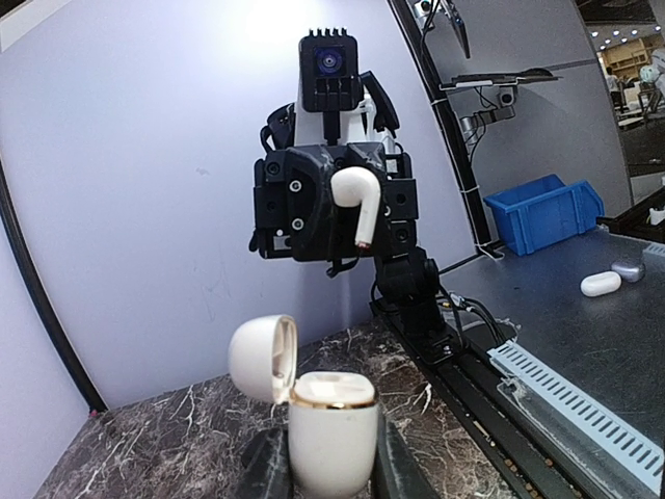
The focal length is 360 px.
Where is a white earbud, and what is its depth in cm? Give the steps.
Location: (354, 184)
Edges: (345, 168), (374, 228)
Apparent span = sqrt((374 - 345)^2 + (228 - 168)^2) = 67 px
Physical span ≈ 2.5 cm
Depth = focal length * physical span / apparent span = 360 * 2.5 / 67 = 13.4 cm
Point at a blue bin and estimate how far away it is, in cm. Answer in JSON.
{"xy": [543, 212], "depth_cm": 62.6}
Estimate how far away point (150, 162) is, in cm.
65.8
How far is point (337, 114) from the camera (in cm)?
21.4
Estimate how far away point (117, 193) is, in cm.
66.1
